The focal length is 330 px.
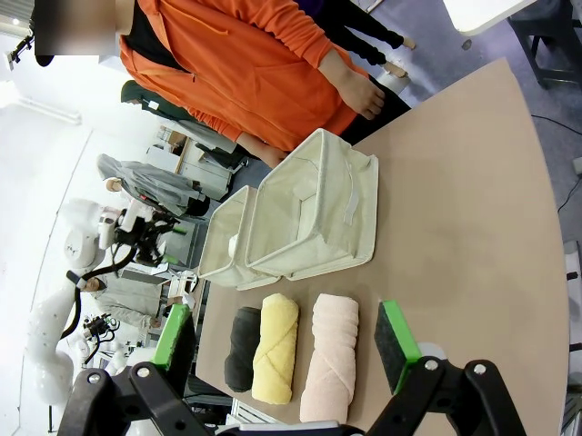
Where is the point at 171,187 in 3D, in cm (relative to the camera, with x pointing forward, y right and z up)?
(267.0, -102.2, 31.0)

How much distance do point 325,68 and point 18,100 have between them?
497.4cm

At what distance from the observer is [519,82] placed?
3.745ft

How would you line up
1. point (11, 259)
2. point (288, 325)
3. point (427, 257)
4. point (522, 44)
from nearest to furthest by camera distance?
point (427, 257), point (288, 325), point (522, 44), point (11, 259)

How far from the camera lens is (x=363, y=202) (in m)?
0.582

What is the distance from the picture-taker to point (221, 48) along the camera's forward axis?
611 millimetres

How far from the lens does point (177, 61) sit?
62.8 cm

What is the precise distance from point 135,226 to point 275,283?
37.0 centimetres

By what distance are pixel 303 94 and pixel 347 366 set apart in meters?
0.570

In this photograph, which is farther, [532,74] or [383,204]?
[532,74]

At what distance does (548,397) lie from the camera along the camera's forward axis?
0.231 m

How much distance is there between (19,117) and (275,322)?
17.244 feet

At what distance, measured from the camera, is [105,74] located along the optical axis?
3.341 m

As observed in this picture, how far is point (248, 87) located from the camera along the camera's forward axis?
681mm

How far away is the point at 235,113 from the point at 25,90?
463.4cm

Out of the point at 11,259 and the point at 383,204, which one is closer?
the point at 383,204

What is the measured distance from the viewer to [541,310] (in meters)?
0.279

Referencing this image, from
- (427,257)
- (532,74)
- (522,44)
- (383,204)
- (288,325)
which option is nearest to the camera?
(427,257)

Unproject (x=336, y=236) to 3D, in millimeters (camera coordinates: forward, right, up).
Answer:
(518, 71, -20)

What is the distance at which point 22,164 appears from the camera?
3.593 m

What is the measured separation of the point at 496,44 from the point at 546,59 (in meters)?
0.338

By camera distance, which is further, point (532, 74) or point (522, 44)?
point (532, 74)

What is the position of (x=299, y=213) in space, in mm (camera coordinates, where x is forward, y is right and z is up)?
(797, 18, 25)
